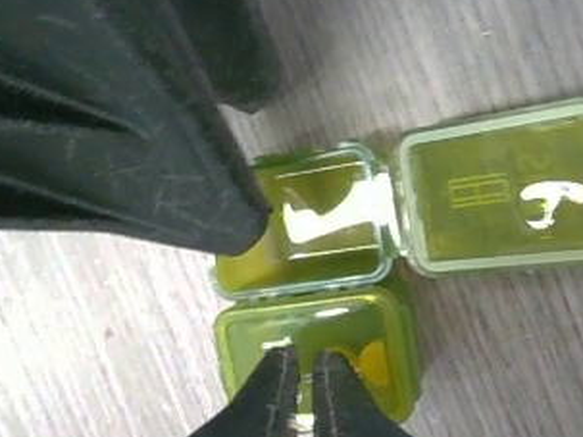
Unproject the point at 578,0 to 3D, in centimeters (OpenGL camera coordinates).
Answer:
(5.7, 4.3, -15.0)

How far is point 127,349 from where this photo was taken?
19.7 cm

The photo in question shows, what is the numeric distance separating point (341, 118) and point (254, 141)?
2.1 cm

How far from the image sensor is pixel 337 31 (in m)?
0.167

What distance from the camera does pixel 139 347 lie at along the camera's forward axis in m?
0.195

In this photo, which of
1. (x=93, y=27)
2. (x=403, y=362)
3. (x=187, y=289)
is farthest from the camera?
(x=187, y=289)

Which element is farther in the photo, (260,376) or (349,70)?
(349,70)

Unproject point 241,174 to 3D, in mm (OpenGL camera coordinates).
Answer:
(-8, 7, -130)

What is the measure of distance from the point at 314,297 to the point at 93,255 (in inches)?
2.78

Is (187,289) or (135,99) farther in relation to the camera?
(187,289)

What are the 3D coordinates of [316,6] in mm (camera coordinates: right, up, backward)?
(6, 46, -168)

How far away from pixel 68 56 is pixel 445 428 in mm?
116

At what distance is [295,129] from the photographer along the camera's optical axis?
17.4 cm

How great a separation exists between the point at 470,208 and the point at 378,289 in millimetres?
25

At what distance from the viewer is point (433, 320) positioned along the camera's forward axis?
6.62 inches

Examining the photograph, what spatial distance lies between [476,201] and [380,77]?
0.041 meters

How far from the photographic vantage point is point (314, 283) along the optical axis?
0.156 m

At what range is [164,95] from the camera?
0.113m

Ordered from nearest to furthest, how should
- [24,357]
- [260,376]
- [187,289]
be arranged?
[260,376]
[187,289]
[24,357]

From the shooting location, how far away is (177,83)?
0.366ft

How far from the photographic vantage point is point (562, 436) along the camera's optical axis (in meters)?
0.161

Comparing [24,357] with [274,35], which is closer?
[274,35]

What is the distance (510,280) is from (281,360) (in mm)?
58
